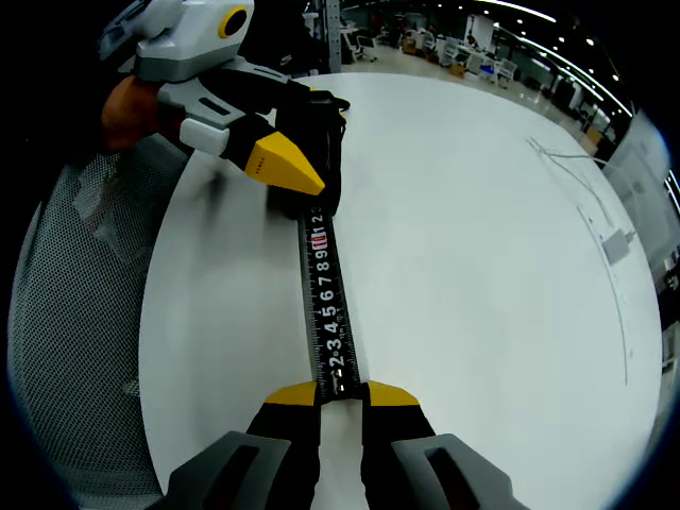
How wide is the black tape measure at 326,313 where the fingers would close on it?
0.023 m
